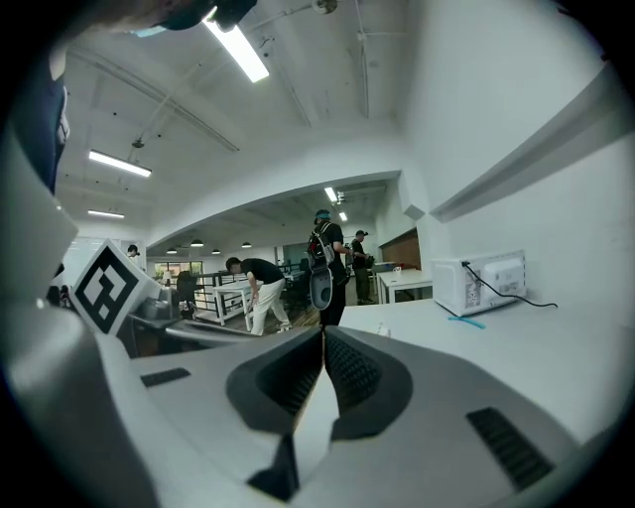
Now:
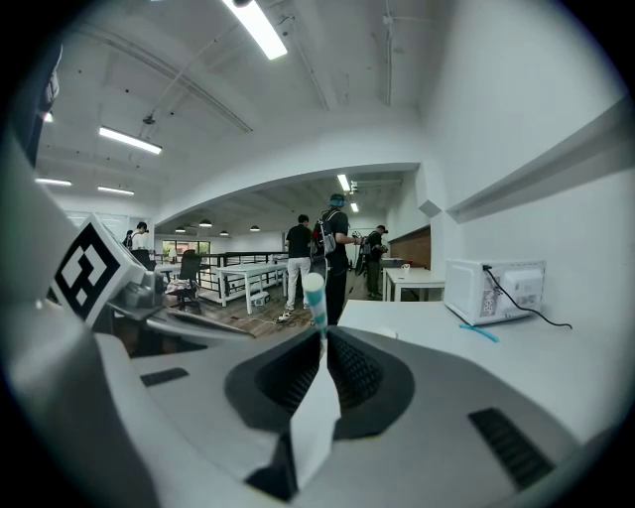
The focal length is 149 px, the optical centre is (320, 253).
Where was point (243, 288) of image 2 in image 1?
[240, 305]
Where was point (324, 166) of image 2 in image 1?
[312, 181]
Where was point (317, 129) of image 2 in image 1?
[301, 146]
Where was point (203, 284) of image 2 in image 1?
[199, 304]
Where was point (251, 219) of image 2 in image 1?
[242, 236]
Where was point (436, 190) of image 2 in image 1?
[418, 194]
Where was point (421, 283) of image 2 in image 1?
[412, 283]
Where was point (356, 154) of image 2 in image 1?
[340, 167]
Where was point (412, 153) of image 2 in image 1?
[392, 161]
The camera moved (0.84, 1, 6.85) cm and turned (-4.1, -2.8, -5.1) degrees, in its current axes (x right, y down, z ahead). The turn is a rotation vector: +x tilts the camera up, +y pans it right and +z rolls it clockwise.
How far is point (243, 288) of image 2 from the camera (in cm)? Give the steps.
In image 1: (240, 305)
Lens distortion: too large to triangulate
Estimated depth: about 330.7 cm
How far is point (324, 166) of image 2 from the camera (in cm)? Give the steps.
In image 1: (312, 181)
Lens distortion: too large to triangulate
Estimated depth: about 187.8 cm
